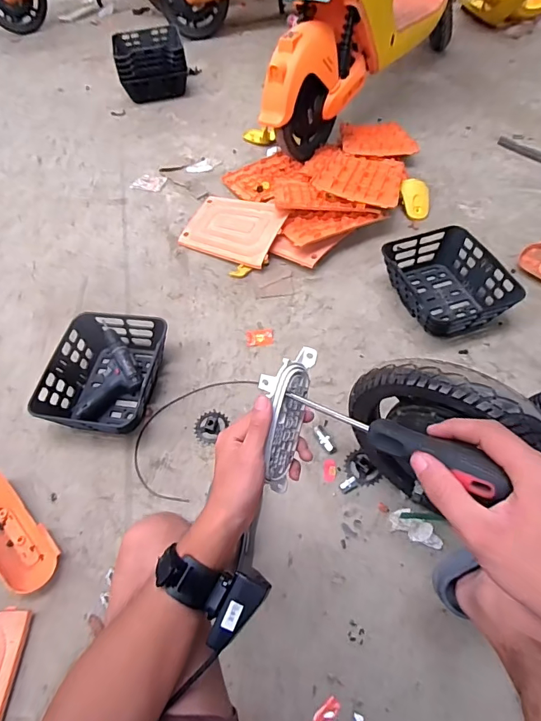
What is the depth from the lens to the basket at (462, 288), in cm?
118.2
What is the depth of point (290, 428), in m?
0.404
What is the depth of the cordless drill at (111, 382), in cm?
109.5
